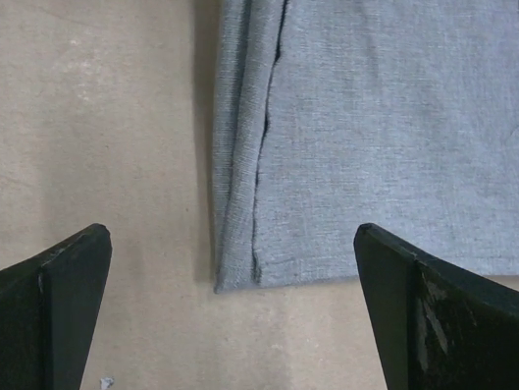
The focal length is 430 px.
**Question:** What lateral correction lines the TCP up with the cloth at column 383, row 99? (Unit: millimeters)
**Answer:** 85 millimeters to the right, roughly.

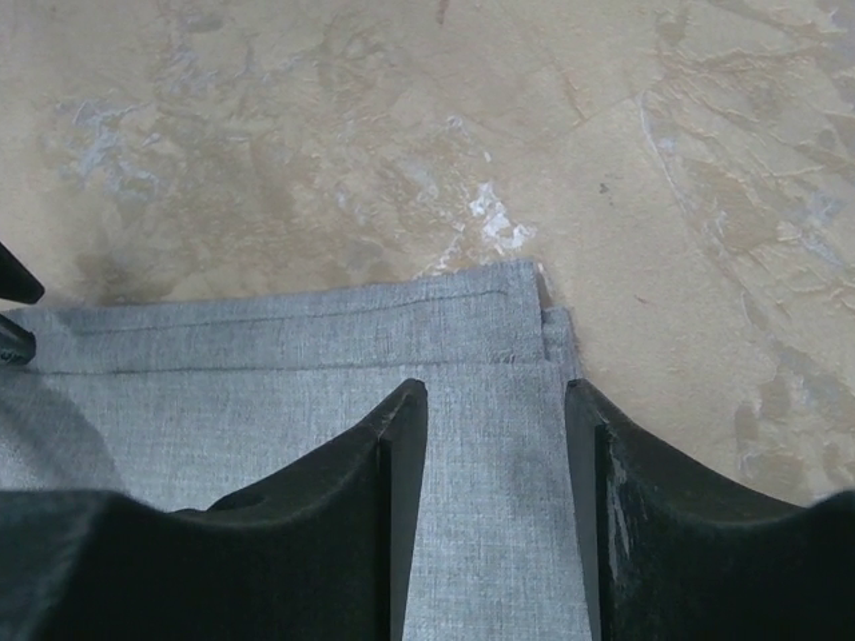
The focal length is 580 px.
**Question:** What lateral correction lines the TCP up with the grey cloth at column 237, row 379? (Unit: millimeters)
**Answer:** 100 millimeters to the left, roughly.

